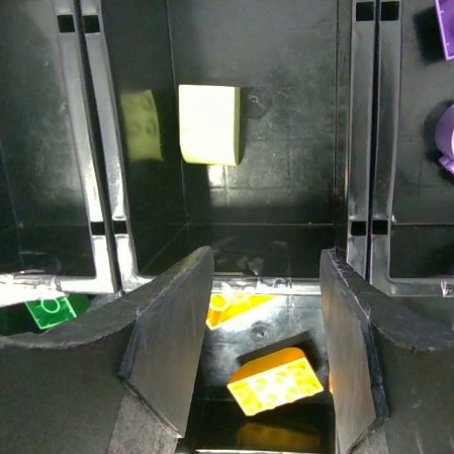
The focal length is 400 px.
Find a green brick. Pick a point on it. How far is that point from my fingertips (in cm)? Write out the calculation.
Where the fingertips would meet: pixel (264, 259), depth ≈ 14.9 cm
Green brick: pixel (50, 312), depth ≈ 27.7 cm
Ahead = object depth − fingertip depth = 27.7 − 14.9 = 12.8 cm
Right of the fingertips ≈ -15.5 cm
Down from the fingertips ≈ 5.4 cm
Straight-line distance = √(ahead² + right² + down²) = √(12.8² + (-15.5)² + 5.4²) = 20.8 cm
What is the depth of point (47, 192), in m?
0.265
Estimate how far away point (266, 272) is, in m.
0.193
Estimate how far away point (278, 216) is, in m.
0.261
